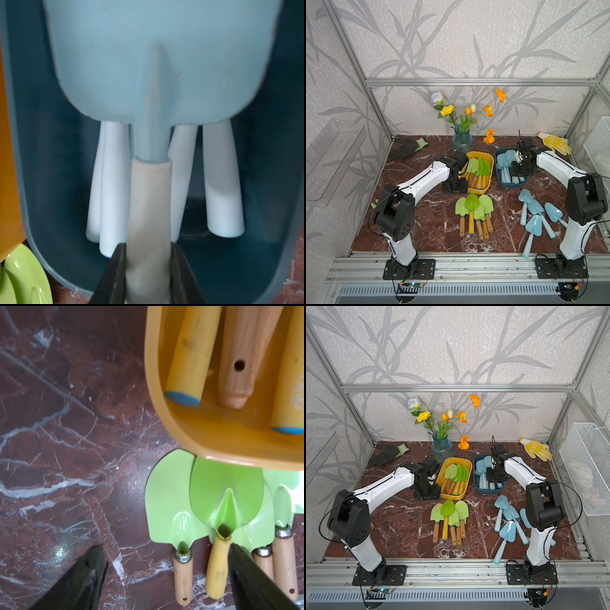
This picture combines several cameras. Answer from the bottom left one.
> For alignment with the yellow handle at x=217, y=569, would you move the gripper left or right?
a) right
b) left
a) right
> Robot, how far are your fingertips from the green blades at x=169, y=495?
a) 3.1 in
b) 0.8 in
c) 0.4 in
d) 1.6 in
a) 3.1 in
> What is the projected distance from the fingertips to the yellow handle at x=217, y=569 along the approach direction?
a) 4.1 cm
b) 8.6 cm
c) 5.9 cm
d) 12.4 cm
c) 5.9 cm
